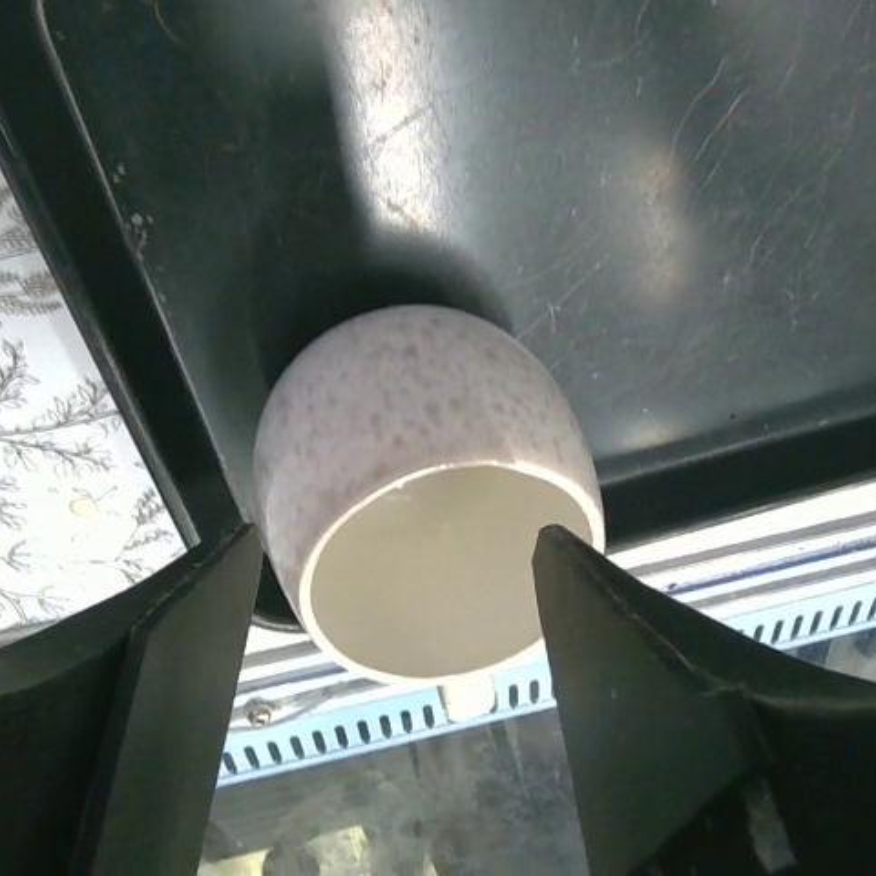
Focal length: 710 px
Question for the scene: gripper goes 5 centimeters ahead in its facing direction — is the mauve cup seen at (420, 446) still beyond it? nope
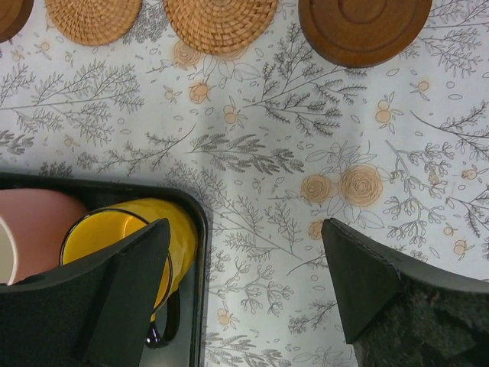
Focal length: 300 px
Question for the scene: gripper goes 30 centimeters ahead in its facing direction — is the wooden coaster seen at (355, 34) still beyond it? nope
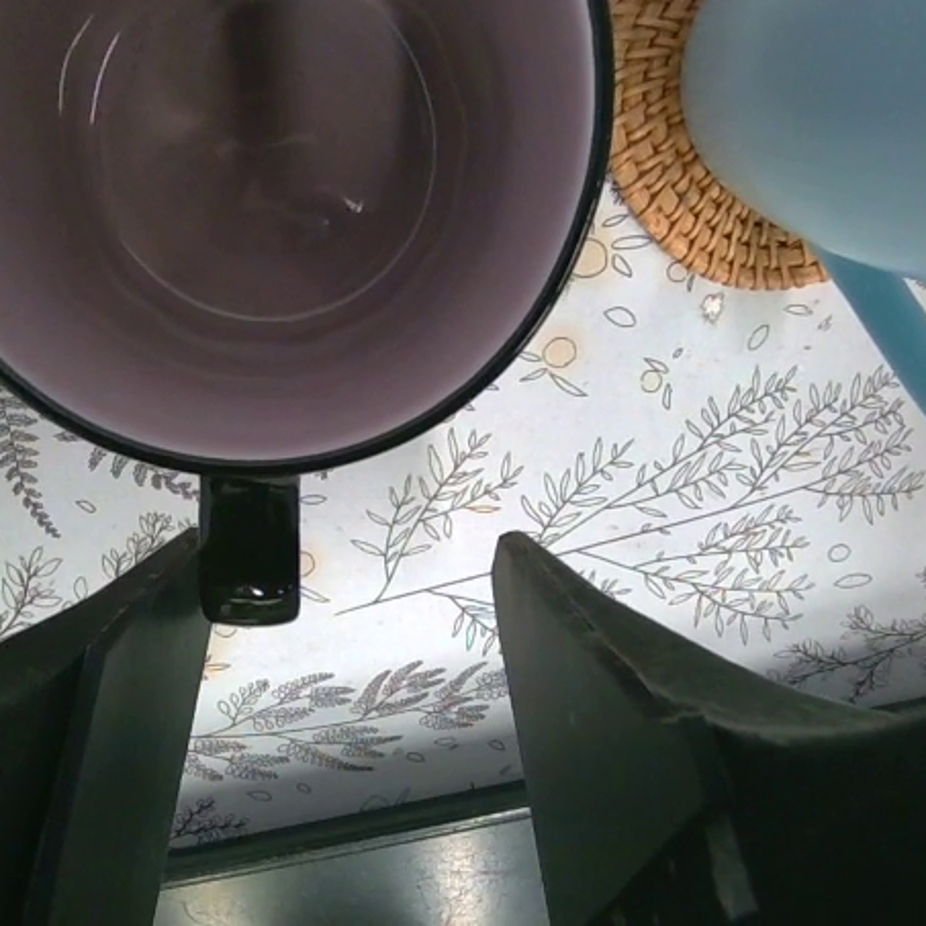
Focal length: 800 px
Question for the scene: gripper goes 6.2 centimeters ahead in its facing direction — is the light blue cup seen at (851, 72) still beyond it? nope
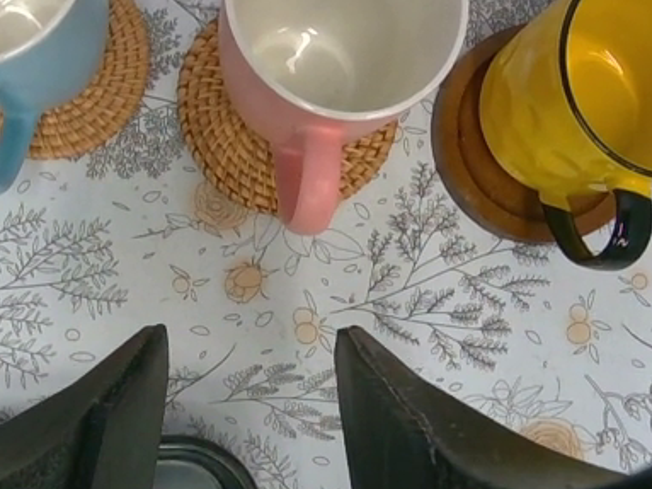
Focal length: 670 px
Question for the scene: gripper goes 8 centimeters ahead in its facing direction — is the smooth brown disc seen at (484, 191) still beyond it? yep
